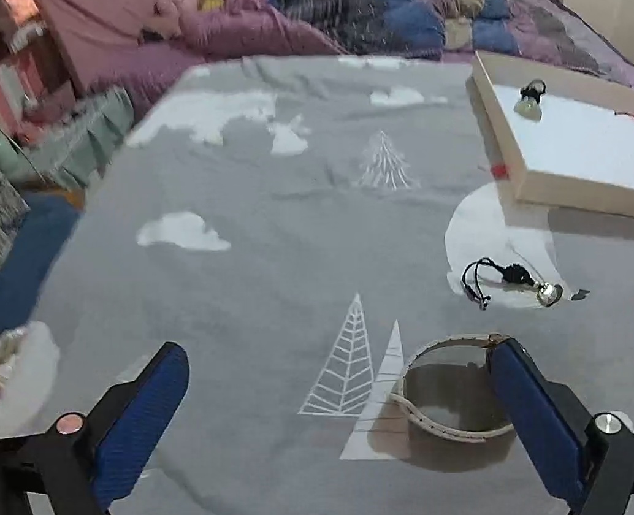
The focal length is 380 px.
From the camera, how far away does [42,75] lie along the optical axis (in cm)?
102.0

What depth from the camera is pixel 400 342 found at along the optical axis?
0.688ft

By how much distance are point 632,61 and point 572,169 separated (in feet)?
8.793

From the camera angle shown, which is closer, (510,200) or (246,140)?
(510,200)

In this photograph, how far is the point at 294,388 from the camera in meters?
0.196

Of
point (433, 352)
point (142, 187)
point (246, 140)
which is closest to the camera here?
point (433, 352)

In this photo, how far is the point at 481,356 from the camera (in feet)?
0.654

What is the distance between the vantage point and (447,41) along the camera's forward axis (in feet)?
3.380

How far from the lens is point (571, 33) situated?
1132 mm

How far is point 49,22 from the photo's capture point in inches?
34.59

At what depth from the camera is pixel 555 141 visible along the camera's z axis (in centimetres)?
32.1

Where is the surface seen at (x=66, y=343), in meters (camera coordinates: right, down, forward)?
(-0.173, 0.061, 0.215)

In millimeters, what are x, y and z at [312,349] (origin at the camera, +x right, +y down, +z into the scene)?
(-3, 52, 210)

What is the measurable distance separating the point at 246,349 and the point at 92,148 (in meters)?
1.101

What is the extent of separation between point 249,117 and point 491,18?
54.11 inches

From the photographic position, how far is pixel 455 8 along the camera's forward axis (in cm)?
111.2

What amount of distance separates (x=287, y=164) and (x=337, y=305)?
14.1cm

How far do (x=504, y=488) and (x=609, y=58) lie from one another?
1594mm

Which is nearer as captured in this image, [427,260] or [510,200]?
[427,260]

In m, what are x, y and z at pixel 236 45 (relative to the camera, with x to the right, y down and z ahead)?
(-0.263, -0.662, 1.045)

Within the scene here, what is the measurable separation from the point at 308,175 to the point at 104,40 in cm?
141.6

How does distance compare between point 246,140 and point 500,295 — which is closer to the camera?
point 500,295

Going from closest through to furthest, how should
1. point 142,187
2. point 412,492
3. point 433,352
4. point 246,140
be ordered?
point 412,492 → point 433,352 → point 142,187 → point 246,140
